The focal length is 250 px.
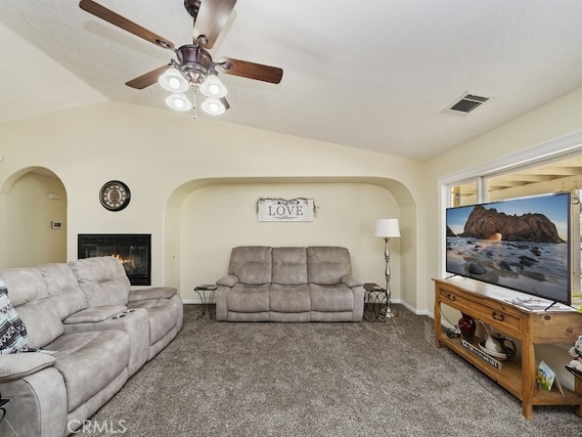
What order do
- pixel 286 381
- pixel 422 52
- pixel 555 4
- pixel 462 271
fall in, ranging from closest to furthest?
pixel 555 4
pixel 422 52
pixel 286 381
pixel 462 271

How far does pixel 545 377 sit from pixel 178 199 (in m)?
4.67

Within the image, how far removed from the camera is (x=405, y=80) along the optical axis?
2.05 m

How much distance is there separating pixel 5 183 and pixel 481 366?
21.7ft

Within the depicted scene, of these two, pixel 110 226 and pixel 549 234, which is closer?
pixel 549 234

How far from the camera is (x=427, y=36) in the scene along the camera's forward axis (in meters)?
1.59

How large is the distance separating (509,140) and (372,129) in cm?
132

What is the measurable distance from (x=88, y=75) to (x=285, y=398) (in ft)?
14.0

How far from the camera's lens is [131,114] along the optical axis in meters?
3.84

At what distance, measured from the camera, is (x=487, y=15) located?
4.52ft

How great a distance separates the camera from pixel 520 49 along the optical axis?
5.06 ft

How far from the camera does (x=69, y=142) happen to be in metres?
3.81

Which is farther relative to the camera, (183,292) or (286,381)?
(183,292)

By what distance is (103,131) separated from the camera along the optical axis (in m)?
3.83

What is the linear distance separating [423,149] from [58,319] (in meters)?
4.31

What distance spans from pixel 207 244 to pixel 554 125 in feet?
14.7

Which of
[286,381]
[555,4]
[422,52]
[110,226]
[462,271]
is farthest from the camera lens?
[110,226]

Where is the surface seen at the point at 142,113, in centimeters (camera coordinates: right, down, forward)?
(-232, -164, 384)

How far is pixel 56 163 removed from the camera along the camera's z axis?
3804mm

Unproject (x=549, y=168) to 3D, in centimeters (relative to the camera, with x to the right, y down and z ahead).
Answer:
(219, -42, 213)

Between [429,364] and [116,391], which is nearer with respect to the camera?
[116,391]

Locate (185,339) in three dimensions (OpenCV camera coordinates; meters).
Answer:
(-1.24, 1.42, 2.90)

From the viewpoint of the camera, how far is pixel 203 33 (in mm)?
1457
